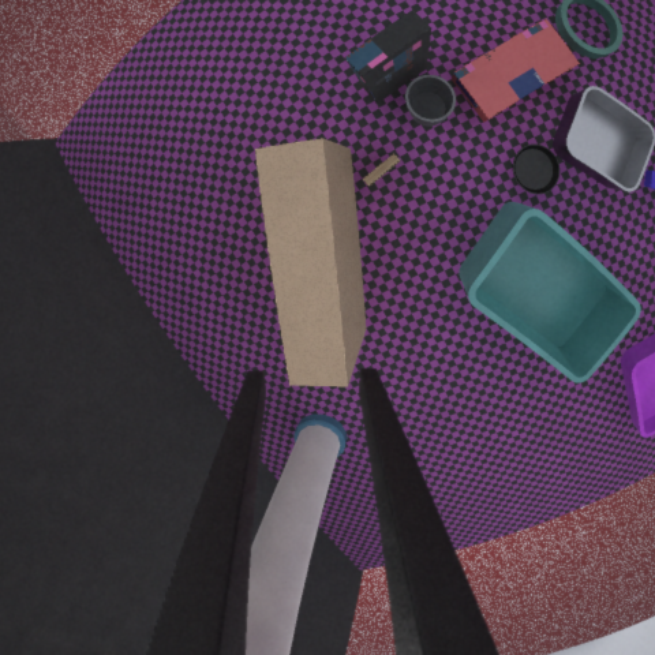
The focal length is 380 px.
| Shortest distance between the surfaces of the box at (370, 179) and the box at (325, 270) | 0.015 m |
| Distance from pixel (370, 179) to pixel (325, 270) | 0.159 m |
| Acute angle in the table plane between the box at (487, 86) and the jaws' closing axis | 38° |
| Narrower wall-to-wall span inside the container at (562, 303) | 0.116 m |
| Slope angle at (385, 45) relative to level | 0° |
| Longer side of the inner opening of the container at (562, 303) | 0.190 m |
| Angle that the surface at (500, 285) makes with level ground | 0° |
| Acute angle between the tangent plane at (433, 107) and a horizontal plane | 0° |
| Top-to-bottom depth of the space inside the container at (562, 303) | 0.091 m |
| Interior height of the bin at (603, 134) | 0.046 m |
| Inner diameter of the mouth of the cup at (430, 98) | 0.049 m |
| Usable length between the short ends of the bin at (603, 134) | 0.109 m |
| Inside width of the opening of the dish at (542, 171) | 0.062 m |
